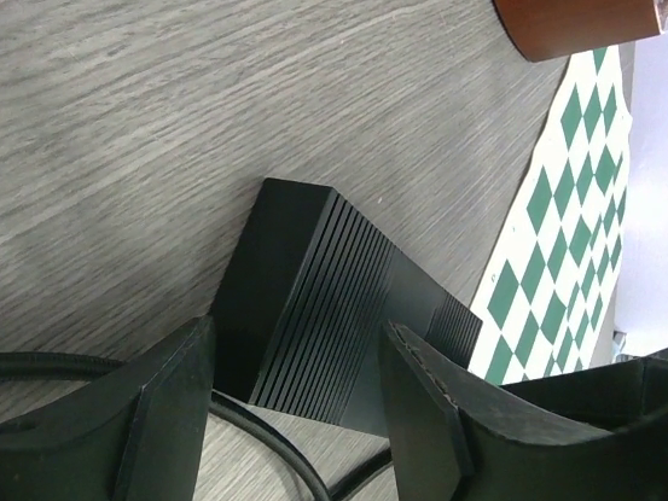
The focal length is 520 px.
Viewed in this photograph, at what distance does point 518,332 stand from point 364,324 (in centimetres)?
23.5

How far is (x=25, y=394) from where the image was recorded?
0.386 ft

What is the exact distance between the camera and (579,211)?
1.466ft

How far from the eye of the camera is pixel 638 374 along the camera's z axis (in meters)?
0.19

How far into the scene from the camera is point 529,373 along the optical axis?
418 mm

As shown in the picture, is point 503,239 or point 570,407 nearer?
point 570,407

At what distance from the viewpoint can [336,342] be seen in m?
0.17

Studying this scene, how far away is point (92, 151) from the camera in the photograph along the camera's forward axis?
121 millimetres

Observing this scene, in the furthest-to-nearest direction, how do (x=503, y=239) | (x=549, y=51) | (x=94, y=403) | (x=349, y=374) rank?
1. (x=503, y=239)
2. (x=549, y=51)
3. (x=349, y=374)
4. (x=94, y=403)

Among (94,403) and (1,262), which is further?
(1,262)

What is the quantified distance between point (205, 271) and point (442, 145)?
0.14 meters

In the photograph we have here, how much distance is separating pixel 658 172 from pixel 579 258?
0.20m

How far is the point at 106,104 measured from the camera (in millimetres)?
122

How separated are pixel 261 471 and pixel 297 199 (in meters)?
0.10

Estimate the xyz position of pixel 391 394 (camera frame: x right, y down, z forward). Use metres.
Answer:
(0.014, 0.034, 0.124)

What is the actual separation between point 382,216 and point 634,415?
0.12 m

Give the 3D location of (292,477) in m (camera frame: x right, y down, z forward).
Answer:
(-0.016, 0.090, 0.203)

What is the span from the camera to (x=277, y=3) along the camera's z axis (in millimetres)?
159

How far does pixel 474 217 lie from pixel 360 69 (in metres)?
0.13

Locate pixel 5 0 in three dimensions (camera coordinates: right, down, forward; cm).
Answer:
(-6.7, -5.1, 10.2)

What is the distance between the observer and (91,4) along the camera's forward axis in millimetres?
116

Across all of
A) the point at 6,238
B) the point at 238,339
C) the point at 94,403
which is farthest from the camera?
the point at 238,339

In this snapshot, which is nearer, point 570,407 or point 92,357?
point 92,357
